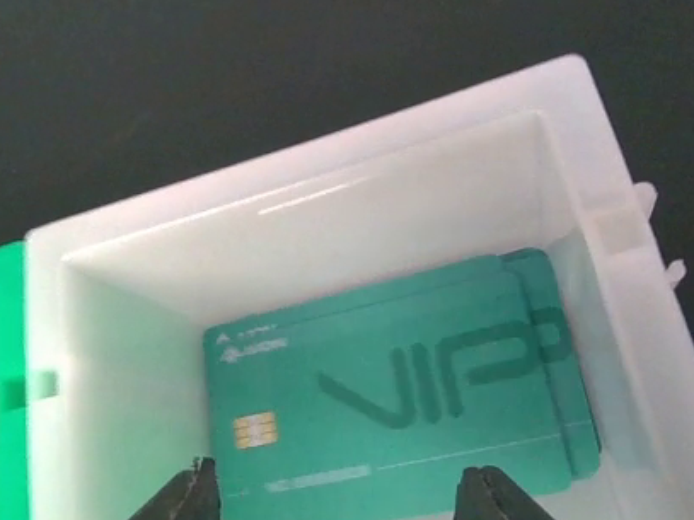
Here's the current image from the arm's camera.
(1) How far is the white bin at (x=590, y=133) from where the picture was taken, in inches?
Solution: ~4.6in
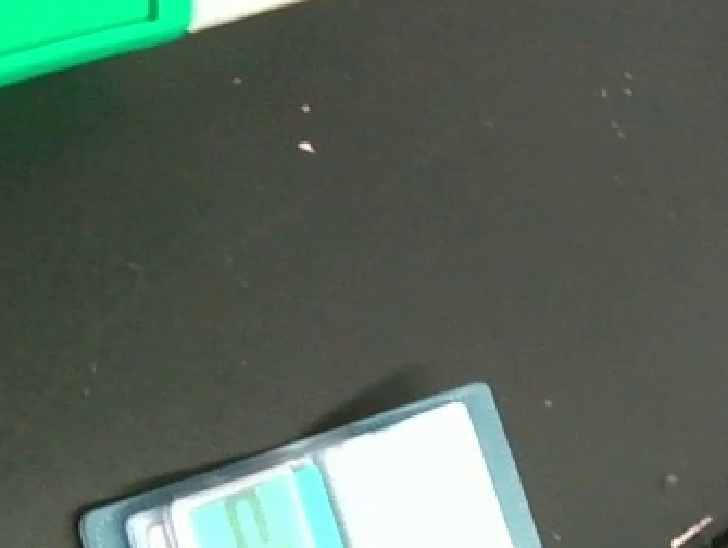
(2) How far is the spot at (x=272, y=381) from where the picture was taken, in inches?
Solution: ~11.8in
